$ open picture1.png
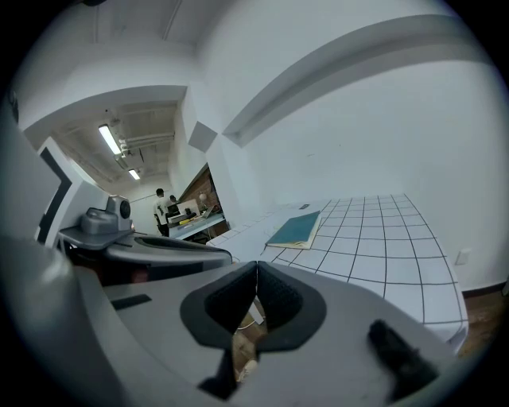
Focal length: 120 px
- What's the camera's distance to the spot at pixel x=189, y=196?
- 324 centimetres
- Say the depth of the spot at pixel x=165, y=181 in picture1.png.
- 502 centimetres
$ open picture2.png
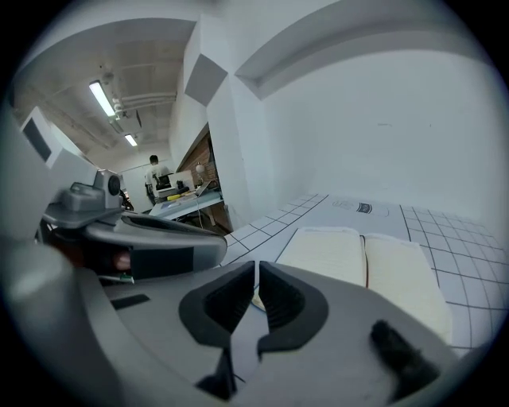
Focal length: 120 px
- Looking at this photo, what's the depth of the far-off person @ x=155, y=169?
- 227 centimetres
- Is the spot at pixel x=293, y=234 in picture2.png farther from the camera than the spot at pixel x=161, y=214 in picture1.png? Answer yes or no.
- no
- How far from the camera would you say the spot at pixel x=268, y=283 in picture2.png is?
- 8 centimetres
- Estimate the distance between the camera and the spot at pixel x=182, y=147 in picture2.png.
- 214 centimetres
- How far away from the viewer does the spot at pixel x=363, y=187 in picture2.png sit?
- 38 centimetres
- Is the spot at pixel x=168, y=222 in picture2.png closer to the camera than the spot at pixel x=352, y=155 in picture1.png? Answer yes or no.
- yes
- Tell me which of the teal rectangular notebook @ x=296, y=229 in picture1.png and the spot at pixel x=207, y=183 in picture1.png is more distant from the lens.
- the spot at pixel x=207, y=183 in picture1.png
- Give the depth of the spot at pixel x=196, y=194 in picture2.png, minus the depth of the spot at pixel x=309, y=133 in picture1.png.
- 54 centimetres
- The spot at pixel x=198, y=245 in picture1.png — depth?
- 11 centimetres
